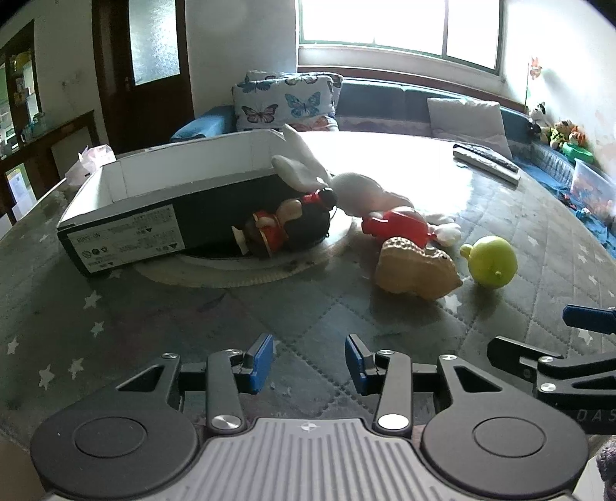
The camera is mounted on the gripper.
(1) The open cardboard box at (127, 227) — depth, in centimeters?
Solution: 22.8 cm.
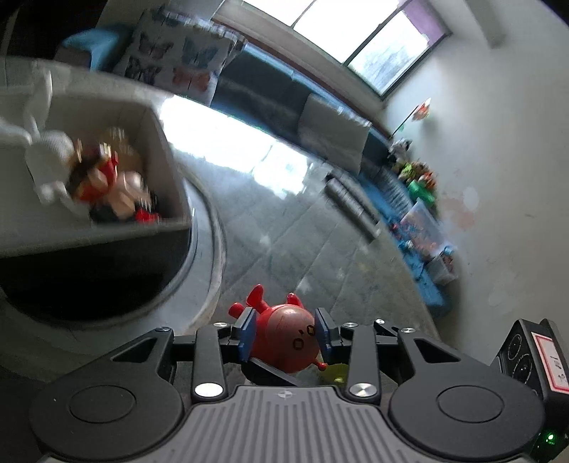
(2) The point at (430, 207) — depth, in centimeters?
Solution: 190.6 cm.
